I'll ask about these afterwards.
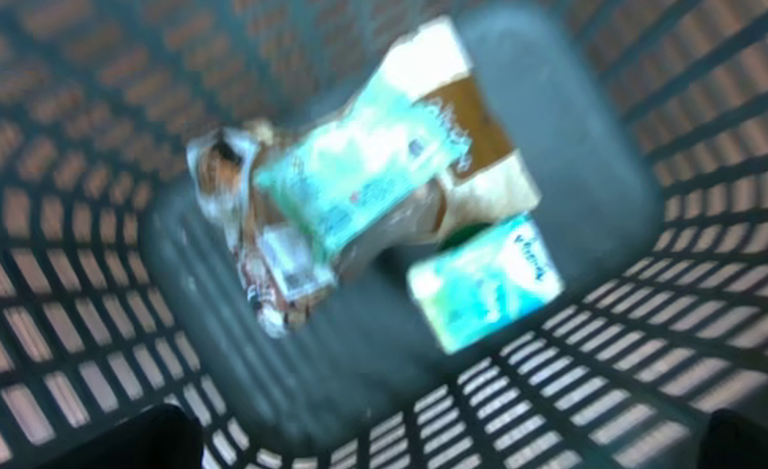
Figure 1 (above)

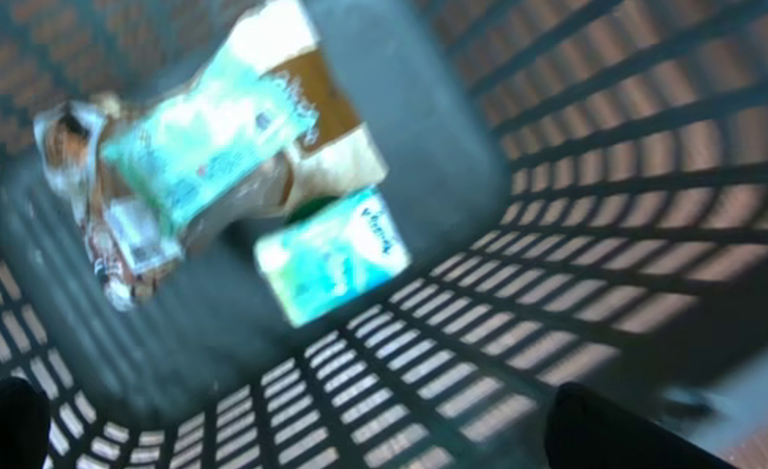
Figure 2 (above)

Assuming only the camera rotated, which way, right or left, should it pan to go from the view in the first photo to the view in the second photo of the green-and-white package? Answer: right
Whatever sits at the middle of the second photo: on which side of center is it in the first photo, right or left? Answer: right
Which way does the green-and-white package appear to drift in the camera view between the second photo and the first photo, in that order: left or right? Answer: right
